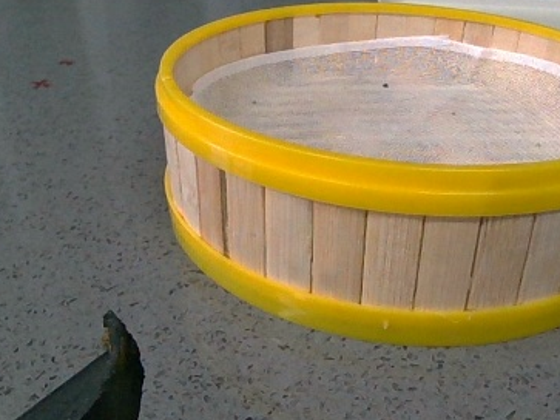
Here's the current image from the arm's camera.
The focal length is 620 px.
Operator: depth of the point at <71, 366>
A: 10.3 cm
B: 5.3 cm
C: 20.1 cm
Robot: C
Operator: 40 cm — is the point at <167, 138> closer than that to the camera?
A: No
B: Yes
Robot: B
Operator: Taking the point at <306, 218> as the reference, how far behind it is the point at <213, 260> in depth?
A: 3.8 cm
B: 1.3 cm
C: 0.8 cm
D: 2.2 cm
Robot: A
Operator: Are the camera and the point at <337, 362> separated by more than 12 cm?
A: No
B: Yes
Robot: B
